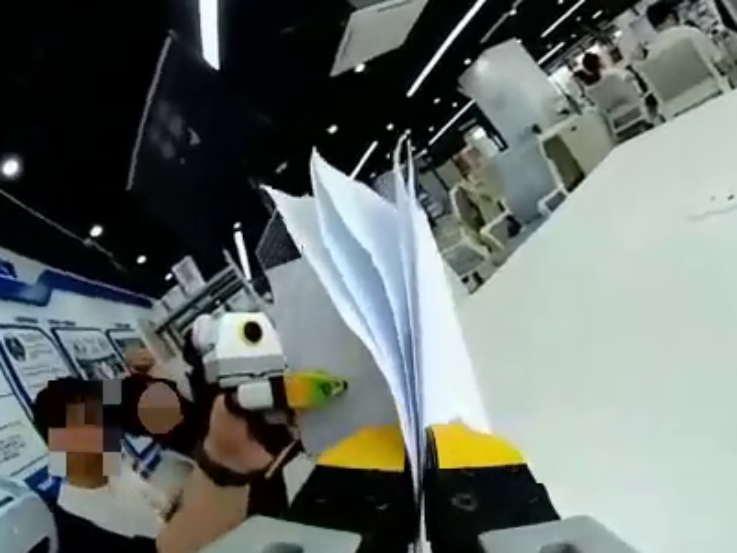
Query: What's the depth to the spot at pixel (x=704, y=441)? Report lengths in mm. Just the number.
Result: 147
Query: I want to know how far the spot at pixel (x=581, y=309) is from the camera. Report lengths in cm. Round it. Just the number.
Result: 40
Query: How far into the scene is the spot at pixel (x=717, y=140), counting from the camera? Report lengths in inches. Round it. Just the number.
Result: 17
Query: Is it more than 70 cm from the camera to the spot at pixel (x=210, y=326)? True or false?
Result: False.
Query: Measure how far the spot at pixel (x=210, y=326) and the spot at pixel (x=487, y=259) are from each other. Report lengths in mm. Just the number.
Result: 2345
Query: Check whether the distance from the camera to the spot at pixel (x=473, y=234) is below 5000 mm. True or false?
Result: True.
